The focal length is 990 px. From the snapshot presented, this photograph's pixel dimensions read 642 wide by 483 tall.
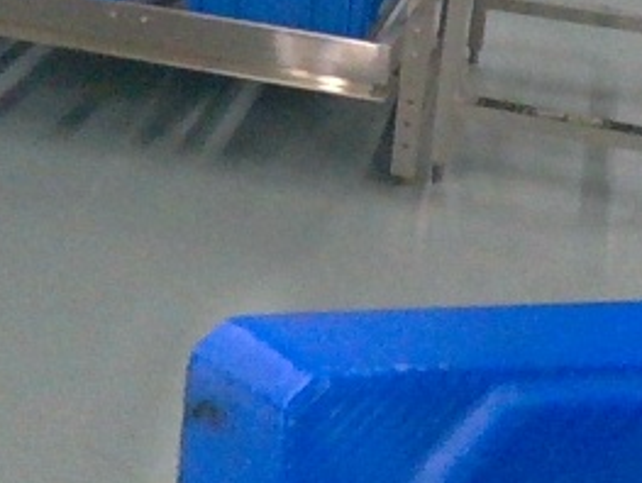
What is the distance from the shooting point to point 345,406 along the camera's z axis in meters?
0.077

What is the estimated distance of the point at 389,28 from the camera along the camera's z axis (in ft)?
5.969

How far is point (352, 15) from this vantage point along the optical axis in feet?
5.614

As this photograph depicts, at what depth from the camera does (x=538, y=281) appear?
5.795 ft

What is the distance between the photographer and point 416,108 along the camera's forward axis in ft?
6.202

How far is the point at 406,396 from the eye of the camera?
77mm

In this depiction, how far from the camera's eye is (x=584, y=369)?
69mm

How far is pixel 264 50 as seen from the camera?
1.750 meters

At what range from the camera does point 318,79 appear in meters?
1.750
